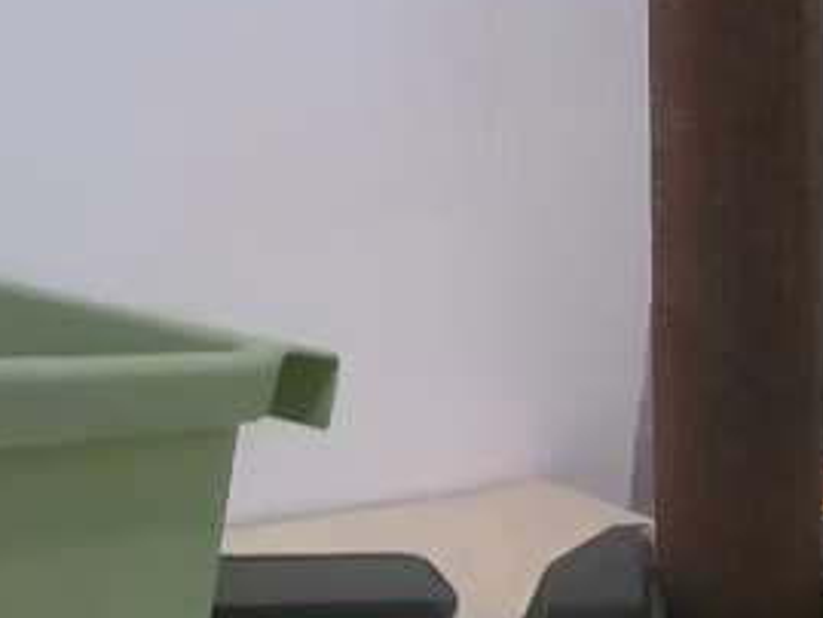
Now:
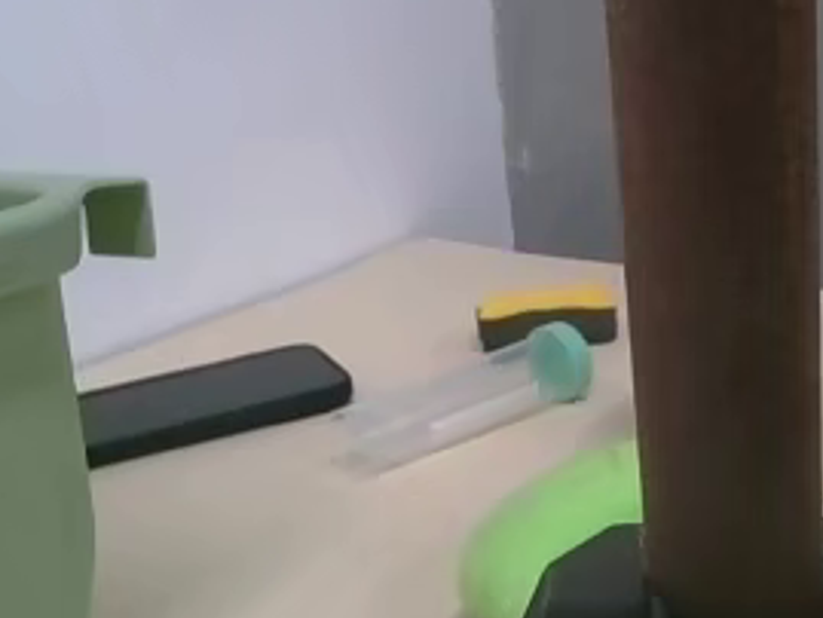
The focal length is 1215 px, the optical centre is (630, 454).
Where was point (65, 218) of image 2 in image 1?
[264, 371]
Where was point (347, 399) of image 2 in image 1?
[449, 616]
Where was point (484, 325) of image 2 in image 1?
hidden
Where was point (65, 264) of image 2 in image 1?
[248, 415]
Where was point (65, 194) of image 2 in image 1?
[267, 351]
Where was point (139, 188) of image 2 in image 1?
[330, 362]
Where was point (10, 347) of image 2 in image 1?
[177, 481]
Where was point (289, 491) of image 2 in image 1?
out of view
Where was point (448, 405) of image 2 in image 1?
out of view
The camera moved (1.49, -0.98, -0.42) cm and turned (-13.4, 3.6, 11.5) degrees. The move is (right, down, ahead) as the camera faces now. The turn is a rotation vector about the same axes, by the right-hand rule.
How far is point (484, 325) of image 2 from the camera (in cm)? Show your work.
Match in image 1: hidden, so can't triangulate
Depth ≈ 60.6 cm
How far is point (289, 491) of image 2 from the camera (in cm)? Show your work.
Match in image 1: out of view, so can't triangulate
Depth ≈ 46.3 cm
